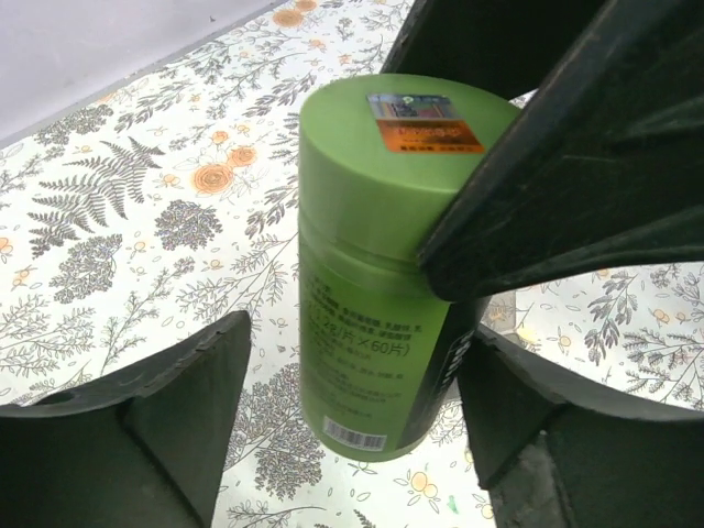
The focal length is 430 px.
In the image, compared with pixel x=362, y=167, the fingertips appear lower.
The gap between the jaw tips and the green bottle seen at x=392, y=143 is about 8 cm.
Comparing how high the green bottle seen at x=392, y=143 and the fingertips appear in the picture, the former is higher.
